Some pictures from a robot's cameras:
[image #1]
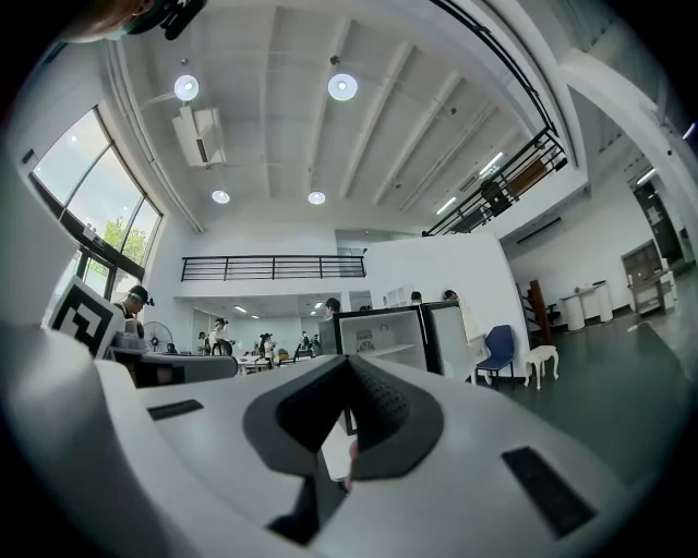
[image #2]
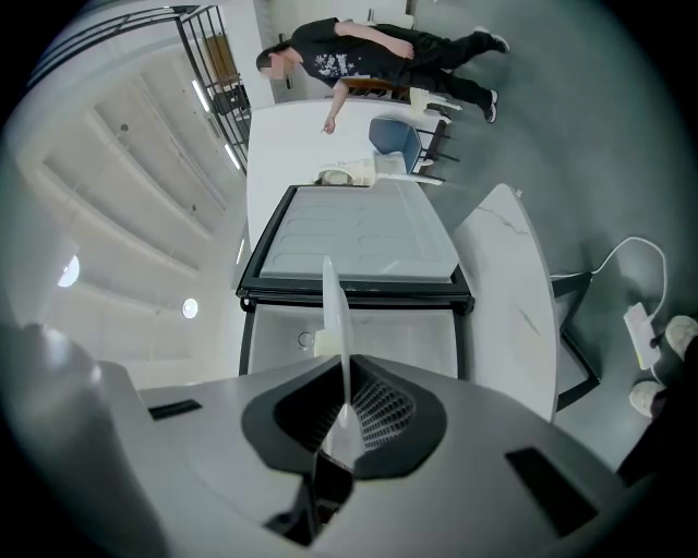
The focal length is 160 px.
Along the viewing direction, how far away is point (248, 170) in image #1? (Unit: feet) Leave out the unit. 13.0
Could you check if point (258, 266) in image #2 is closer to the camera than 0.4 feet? no
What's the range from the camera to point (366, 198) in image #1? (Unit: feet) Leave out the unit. 19.6
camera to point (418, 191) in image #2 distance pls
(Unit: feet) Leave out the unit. 1.4
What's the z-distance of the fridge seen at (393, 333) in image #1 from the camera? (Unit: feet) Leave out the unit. 2.8
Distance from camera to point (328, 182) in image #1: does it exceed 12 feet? yes
